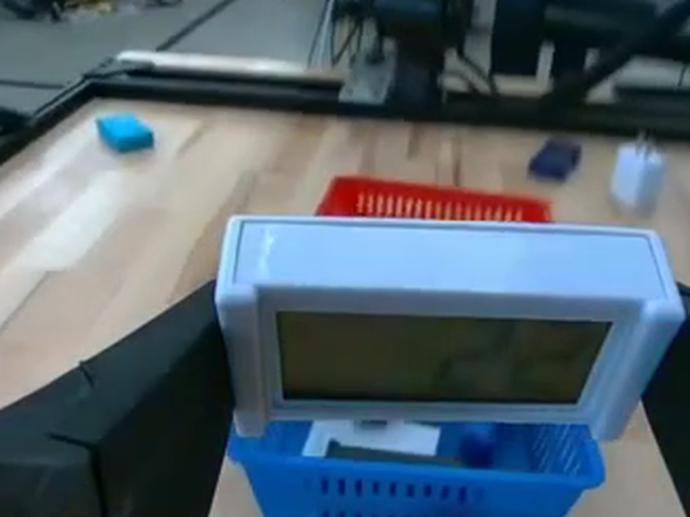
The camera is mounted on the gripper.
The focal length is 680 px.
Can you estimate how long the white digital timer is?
5.9 centimetres
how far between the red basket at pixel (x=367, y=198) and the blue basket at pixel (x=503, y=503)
25.3 centimetres
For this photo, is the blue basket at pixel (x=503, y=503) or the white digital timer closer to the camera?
the white digital timer
